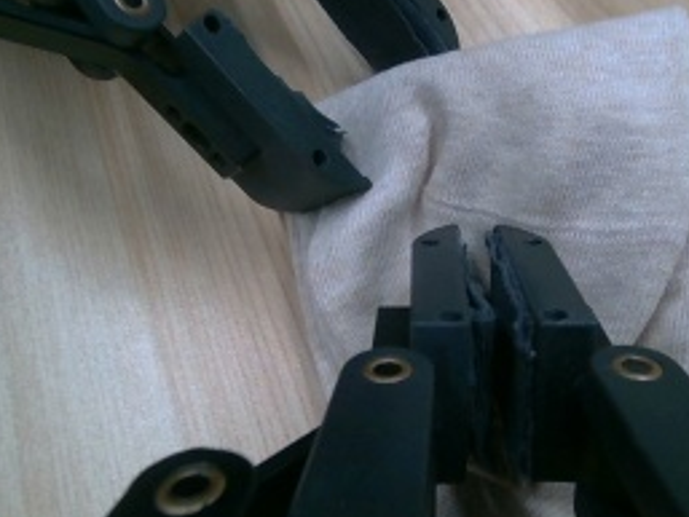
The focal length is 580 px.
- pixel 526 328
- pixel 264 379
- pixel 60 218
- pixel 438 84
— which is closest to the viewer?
pixel 526 328

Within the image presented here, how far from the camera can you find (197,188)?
13.8 centimetres

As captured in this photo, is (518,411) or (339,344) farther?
(339,344)

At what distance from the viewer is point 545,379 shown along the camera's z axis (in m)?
0.067

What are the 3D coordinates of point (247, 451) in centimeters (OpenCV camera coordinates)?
(-1.7, 3.5, 11.1)

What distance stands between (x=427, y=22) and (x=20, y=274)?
10.2 cm

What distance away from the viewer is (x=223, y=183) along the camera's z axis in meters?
0.138

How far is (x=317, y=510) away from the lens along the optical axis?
0.160 feet

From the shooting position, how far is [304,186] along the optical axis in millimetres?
96

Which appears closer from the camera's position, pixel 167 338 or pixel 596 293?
pixel 596 293

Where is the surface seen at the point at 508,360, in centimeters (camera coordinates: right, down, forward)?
(2.1, 1.3, 7.3)

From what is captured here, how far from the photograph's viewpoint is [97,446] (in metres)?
0.115

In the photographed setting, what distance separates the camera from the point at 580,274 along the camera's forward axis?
0.284 ft

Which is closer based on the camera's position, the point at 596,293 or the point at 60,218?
the point at 596,293

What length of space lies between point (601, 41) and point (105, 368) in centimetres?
10.8

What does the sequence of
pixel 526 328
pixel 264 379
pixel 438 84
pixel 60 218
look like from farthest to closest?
pixel 60 218, pixel 264 379, pixel 438 84, pixel 526 328

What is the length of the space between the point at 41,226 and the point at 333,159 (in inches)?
3.06

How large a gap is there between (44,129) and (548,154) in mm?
122

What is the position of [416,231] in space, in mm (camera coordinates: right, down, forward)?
(12, -4, 96)

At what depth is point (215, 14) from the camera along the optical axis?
3.82 inches

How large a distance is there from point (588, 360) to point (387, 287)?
0.125 feet

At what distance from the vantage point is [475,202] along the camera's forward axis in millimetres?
92

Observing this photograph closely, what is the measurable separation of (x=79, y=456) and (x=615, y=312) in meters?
0.097
